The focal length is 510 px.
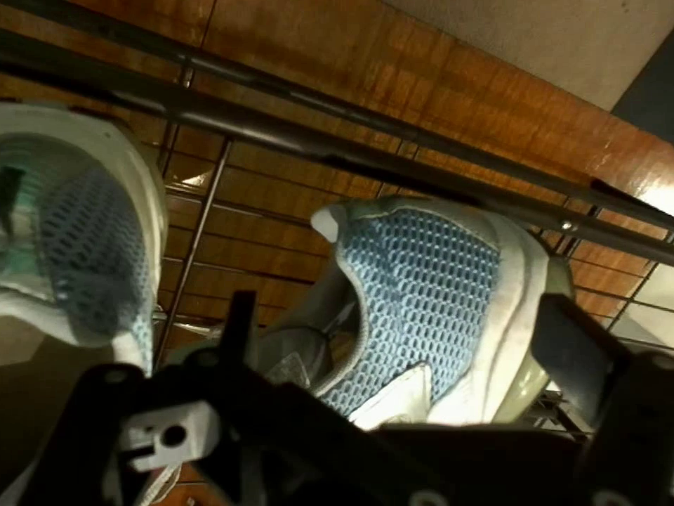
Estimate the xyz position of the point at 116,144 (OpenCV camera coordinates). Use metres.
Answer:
(-0.075, -0.037, 0.169)

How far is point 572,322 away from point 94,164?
0.476 feet

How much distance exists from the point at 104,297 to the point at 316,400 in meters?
0.063

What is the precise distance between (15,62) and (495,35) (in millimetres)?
1473

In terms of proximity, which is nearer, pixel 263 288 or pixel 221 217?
pixel 221 217

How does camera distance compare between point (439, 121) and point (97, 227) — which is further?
point (439, 121)

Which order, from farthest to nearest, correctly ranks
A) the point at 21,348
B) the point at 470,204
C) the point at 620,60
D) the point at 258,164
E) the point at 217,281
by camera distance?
the point at 620,60, the point at 217,281, the point at 258,164, the point at 470,204, the point at 21,348

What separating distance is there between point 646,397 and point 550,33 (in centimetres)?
161.9

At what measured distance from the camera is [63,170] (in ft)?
0.453

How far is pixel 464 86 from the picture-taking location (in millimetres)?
599

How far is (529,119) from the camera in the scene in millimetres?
653

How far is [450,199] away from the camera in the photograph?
0.262 m

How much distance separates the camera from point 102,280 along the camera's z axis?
12.7 cm

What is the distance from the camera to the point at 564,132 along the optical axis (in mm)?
682

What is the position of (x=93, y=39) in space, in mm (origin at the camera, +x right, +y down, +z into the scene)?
(-210, -183, 428)

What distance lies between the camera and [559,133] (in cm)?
67.9

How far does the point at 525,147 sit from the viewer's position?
67.3 centimetres

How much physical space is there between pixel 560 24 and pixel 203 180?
133.9cm

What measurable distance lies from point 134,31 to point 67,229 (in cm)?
36.1

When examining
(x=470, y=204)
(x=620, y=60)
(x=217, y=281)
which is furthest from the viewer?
(x=620, y=60)

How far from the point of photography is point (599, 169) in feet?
2.413

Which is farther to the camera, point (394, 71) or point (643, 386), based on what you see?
point (394, 71)

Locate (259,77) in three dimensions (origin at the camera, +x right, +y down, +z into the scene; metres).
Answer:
(-0.068, -0.151, 0.441)
